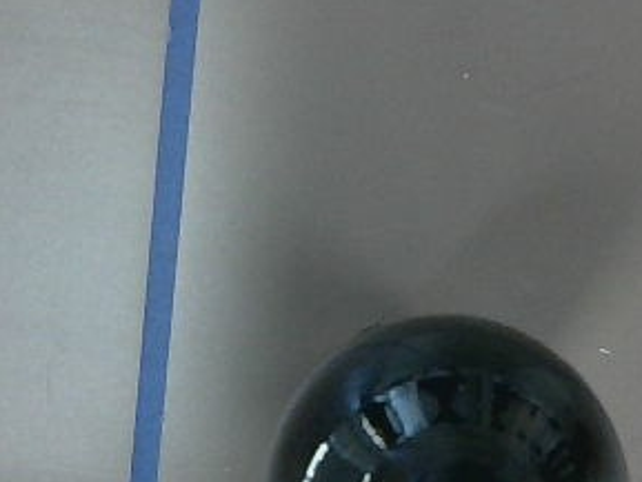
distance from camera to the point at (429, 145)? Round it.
Looks like 0.36 m.
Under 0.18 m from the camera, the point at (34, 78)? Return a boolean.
False
